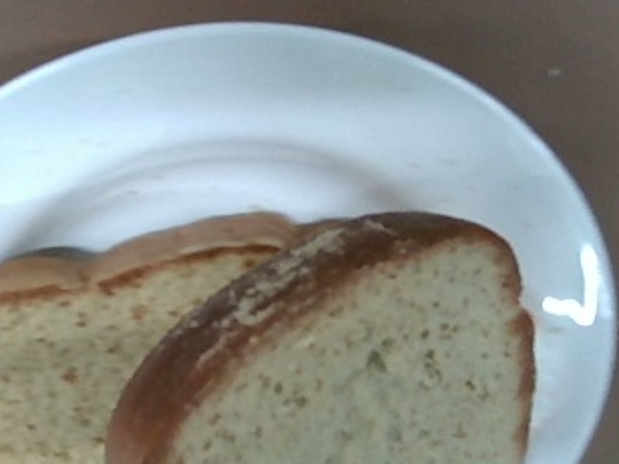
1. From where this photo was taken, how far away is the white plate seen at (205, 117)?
~19.1 cm
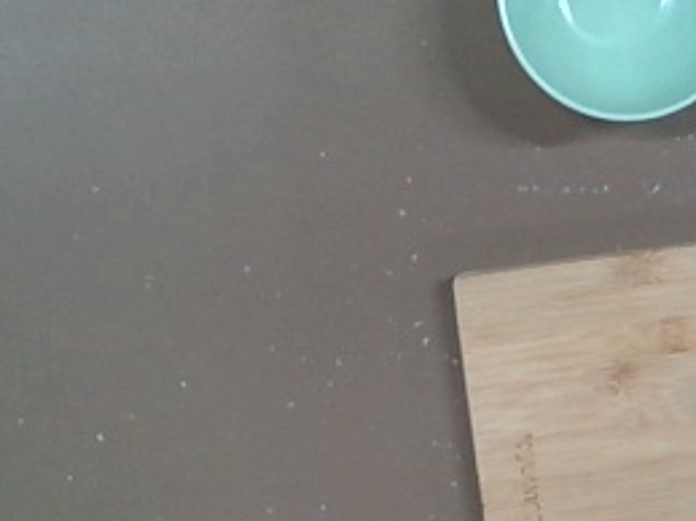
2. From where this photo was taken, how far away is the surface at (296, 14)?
~53.8 cm
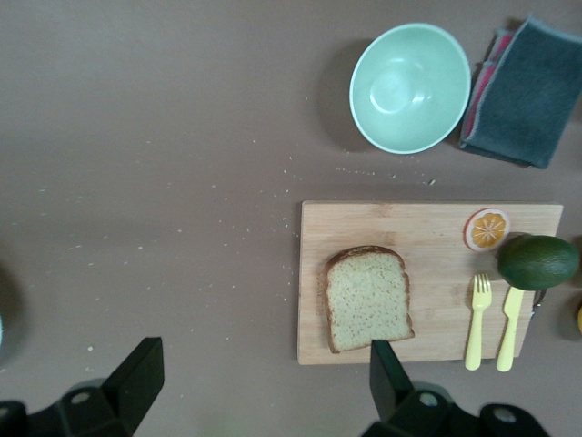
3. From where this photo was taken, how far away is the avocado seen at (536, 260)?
~39.7 cm
